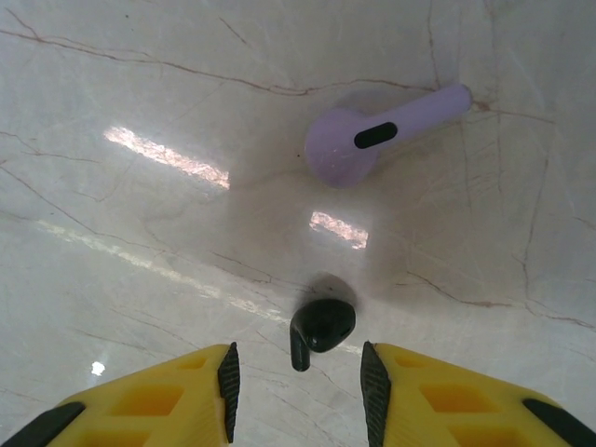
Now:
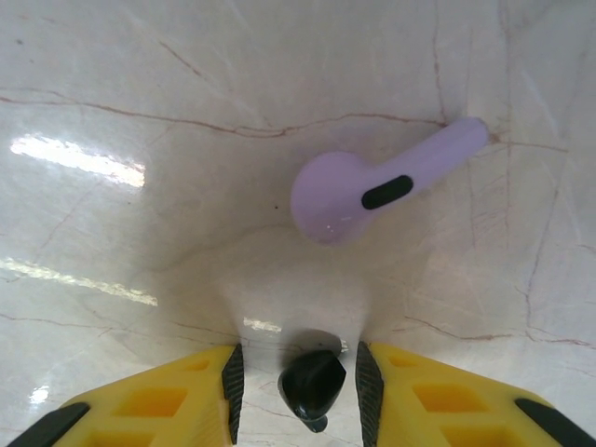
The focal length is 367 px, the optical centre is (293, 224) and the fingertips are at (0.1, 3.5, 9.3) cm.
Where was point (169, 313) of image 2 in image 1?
[208, 243]
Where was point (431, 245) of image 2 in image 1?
[430, 203]
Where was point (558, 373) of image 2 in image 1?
[562, 355]
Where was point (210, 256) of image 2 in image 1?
[244, 194]
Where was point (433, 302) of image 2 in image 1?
[433, 260]
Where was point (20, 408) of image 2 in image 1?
[91, 314]
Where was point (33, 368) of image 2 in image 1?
[105, 278]
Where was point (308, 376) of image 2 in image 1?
[319, 319]
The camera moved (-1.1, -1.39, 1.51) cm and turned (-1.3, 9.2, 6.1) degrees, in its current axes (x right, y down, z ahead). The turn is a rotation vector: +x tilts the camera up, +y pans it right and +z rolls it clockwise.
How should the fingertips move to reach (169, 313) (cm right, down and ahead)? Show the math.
In image 1: (208, 243)
Lens distortion: small
With the camera's turn undone = (208, 243) rotated by (1.3, -9.2, -6.1) degrees = (145, 248)
Shift in y = 248 - 313 = -65 px
Pixels from centre = 248 - 224 = 24 px
Depth = (focal length · move down - pixels from centre · move ahead) / shift = (367 · (-1.39) - 24 · 1.51) / (-65) = (-510.13 - 36.24) / (-65) = -546.37 / (-65) = 8.4 cm
Right of the camera = (x - centre x) · depth / focal length = (169 - 293) · 8.4 / 367 = -2.8 cm
Down from the camera = (y - centre y) · depth / focal length = (313 - 224) · 8.4 / 367 = 2.0 cm
From the fingertips = (right, down, depth) - fingertips = (-2.8, 2.0, 8.4) - (0.1, 3.5, 9.3) = (-2.9, -1.5, -0.9) cm
Is that point where the fingertips would close? maybe
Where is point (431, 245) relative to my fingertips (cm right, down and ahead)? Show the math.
In image 1: (430, 203)
Lens distortion: small
With the camera's turn undone = (430, 203) rotated by (1.3, -9.2, -6.1) degrees = (363, 185)
Shift in x = 363 - 431 = -68 px
Pixels from centre = 363 - 293 = 70 px
Depth = (focal length · move right - pixels from centre · move ahead) / shift = (367 · (-1.1) - 70 · 1.51) / (-68) = (-403.7 - 105.7) / (-68) = -509.4 / (-68) = 7.5 cm
Right of the camera = (x - centre x) · depth / focal length = (431 - 293) · 7.5 / 367 = 2.8 cm
Down from the camera = (y - centre y) · depth / focal length = (245 - 224) · 7.5 / 367 = 0.4 cm
From the fingertips = (right, down, depth) - fingertips = (2.8, 0.4, 7.5) - (0.1, 3.5, 9.3) = (2.7, -3.1, -1.8) cm
Is that point where the fingertips would close? no
